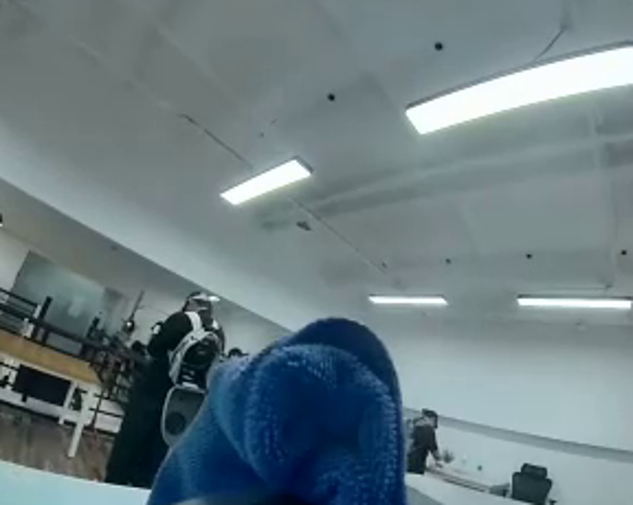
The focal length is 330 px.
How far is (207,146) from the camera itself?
4026 mm

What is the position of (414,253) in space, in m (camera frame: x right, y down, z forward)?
(1.322, -0.005, 4.388)

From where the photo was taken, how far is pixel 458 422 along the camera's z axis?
425.3cm

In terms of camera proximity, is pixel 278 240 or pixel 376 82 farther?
pixel 278 240

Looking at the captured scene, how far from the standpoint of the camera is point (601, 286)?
322.0cm

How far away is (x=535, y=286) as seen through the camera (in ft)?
12.44

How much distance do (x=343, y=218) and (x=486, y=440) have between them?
147.04 inches

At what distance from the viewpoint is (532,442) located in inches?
134.74

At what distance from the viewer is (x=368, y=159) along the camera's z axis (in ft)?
10.98

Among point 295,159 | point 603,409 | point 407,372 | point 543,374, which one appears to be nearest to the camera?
point 295,159

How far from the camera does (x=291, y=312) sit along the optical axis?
5.34m

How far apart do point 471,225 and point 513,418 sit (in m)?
2.81

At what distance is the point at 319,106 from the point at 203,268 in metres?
2.58

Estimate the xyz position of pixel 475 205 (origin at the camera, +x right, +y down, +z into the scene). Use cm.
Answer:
(164.4, -53.3, 325.3)

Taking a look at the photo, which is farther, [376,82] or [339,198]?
[339,198]

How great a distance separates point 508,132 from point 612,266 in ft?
6.95

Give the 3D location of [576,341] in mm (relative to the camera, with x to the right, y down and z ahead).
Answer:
(3594, 1117, 3660)

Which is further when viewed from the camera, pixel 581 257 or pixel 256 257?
pixel 256 257

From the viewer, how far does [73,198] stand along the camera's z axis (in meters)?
3.37

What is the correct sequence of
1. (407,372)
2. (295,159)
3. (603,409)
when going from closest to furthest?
(295,159) → (603,409) → (407,372)

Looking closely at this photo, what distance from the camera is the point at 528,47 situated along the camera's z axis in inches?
73.45

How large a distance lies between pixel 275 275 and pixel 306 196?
1.55 meters

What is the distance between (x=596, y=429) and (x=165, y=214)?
619.6 cm
